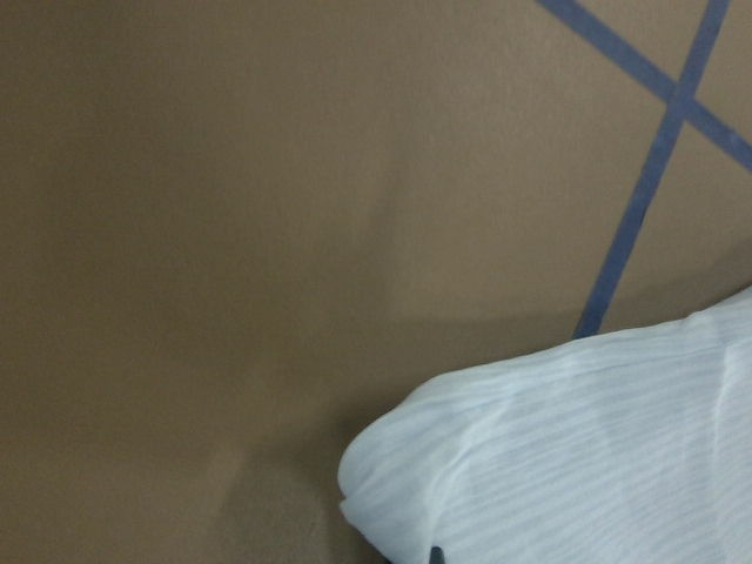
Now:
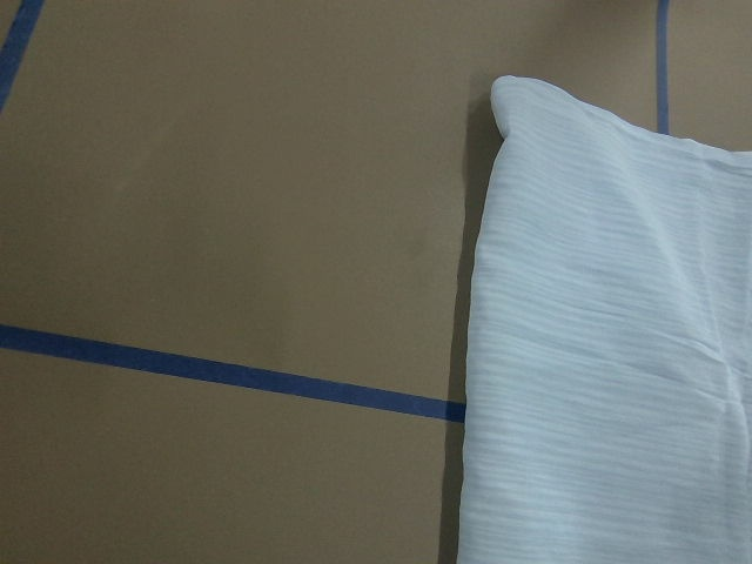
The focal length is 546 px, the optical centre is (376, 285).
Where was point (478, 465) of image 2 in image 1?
out of view
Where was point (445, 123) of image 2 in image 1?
out of view
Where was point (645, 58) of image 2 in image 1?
out of view
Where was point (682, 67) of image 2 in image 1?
out of view
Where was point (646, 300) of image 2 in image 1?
out of view
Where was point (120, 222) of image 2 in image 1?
out of view
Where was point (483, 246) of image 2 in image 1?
out of view
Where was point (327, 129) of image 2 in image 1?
out of view
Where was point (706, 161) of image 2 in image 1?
out of view
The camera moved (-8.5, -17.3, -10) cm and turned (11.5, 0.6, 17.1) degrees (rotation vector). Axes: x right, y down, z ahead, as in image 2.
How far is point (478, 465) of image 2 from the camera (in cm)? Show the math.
In image 1: out of view, so can't triangulate
Estimated depth ≈ 27.3 cm
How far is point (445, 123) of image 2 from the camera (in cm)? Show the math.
In image 1: out of view, so can't triangulate
Estimated depth ≈ 33.2 cm
